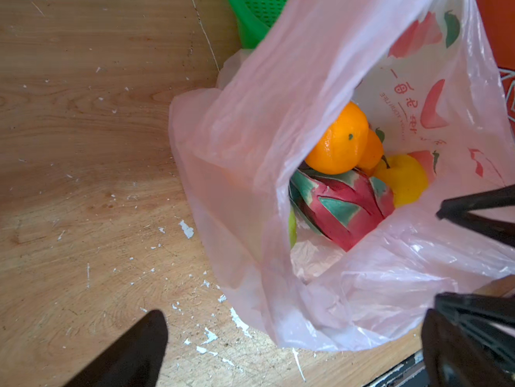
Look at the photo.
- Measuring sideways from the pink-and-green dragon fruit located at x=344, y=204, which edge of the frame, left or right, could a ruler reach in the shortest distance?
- Right.
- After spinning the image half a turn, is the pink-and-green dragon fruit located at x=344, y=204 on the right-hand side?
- No.
